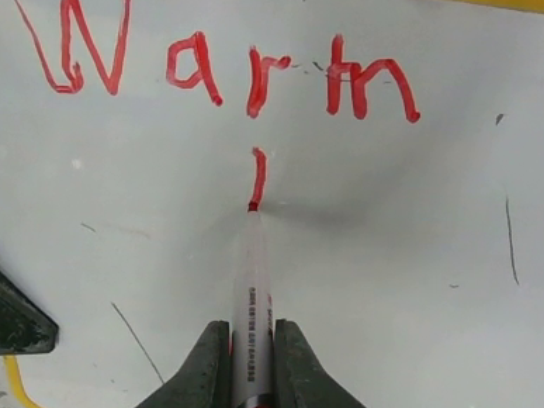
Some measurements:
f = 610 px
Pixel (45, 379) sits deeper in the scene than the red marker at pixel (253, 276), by 4.0 inches.
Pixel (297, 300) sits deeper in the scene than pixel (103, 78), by 1.1 inches.
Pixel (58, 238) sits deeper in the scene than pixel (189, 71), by 1.5 inches.
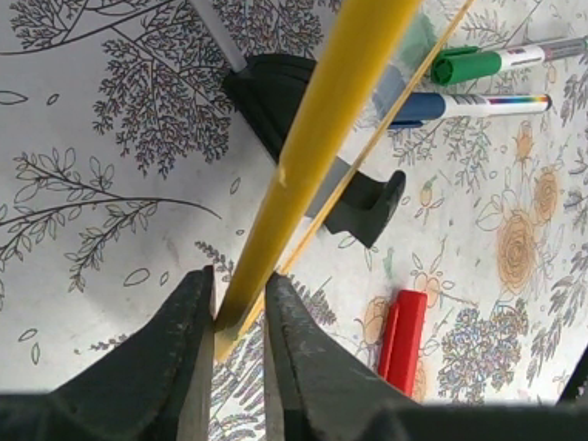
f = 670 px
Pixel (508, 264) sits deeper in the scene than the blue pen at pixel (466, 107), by 2.1 inches.
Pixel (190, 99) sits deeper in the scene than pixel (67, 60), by 1.1 inches.
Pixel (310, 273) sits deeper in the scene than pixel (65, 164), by 2.8 inches.
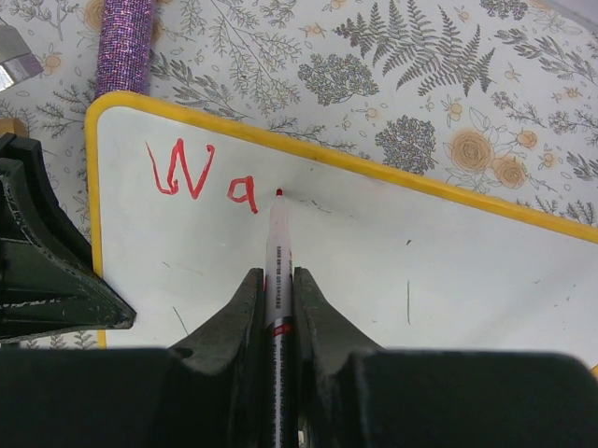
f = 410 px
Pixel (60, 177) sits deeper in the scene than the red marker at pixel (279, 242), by 7.2 inches.
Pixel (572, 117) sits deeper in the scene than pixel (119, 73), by 3.1 inches.
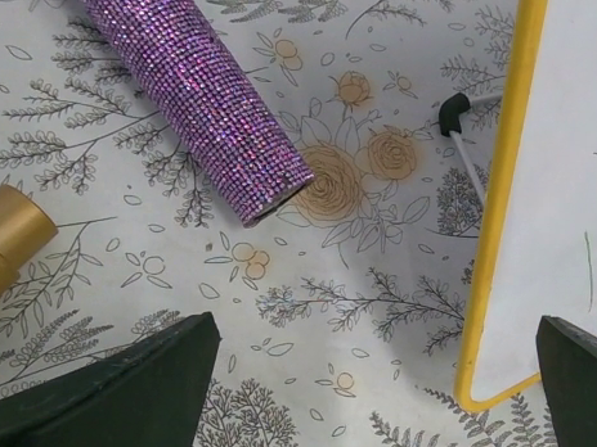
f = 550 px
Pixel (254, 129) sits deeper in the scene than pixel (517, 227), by 2.2 inches.
